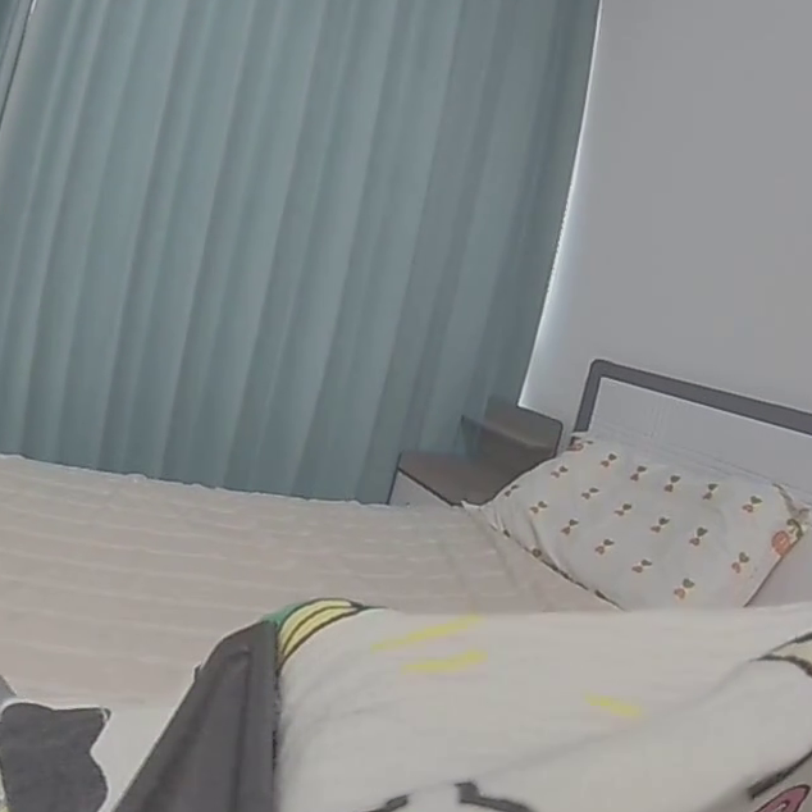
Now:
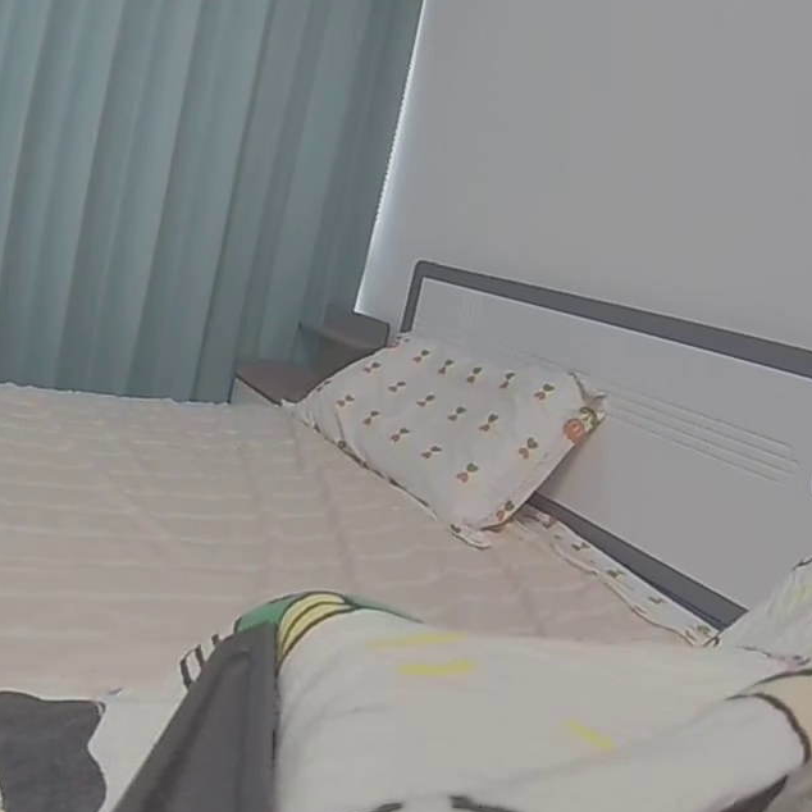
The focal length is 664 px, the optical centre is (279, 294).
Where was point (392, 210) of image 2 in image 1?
[559, 304]
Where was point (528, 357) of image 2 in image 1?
[723, 465]
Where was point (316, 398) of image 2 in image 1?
[504, 503]
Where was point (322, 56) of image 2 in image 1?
[492, 148]
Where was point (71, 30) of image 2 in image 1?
[253, 119]
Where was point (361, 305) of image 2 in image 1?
[526, 399]
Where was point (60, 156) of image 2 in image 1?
[241, 248]
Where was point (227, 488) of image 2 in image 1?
[455, 609]
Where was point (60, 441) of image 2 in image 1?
[278, 557]
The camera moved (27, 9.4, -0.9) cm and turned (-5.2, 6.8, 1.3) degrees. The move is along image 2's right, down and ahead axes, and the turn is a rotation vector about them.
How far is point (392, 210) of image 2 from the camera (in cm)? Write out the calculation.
In image 1: (559, 304)
Lens distortion: too large to triangulate
Depth: about 203.9 cm
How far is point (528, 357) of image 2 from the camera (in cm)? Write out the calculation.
In image 1: (723, 465)
Lens distortion: too large to triangulate
Depth: about 141.7 cm
